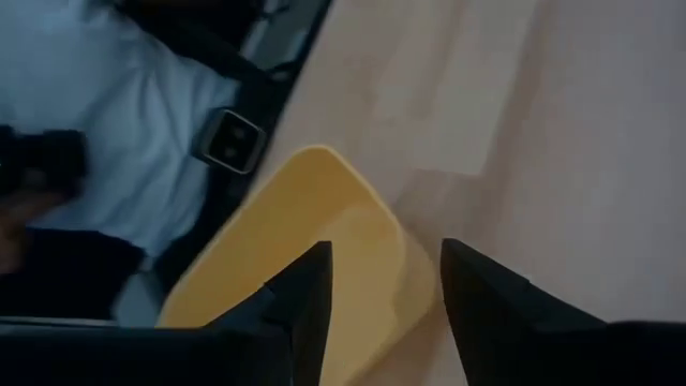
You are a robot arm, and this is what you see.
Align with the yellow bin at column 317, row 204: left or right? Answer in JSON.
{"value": "left"}
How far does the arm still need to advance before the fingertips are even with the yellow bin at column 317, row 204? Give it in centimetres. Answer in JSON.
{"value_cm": 11.6}
